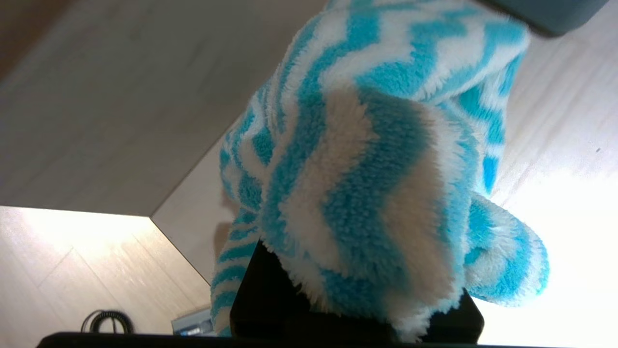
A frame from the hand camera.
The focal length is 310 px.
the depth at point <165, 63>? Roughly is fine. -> The distance from the camera to point <165, 63> is 17 centimetres.
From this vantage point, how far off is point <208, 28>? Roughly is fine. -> Point <208, 28> lies at roughly 18 centimetres from the camera.
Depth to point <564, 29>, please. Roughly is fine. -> Point <564, 29> has a depth from the camera of 22 centimetres.
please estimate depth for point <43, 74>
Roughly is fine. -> From the viewpoint of this photo, point <43, 74> is 13 centimetres away.
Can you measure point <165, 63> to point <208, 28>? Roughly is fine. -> The distance of point <165, 63> from point <208, 28> is about 3 centimetres.
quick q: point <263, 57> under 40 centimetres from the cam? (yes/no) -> Yes
